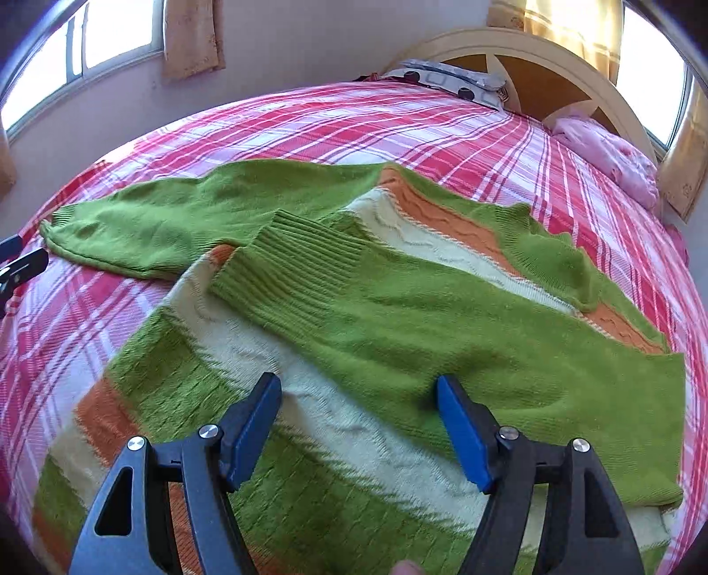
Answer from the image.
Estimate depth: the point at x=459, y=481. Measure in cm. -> The point at x=459, y=481 sits about 8.9 cm away.
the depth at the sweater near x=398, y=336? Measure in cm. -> Depth: 12.7 cm.
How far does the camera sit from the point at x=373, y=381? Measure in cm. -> The point at x=373, y=381 sits about 11.1 cm away.
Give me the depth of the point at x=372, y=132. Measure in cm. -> I'd estimate 32.6 cm.
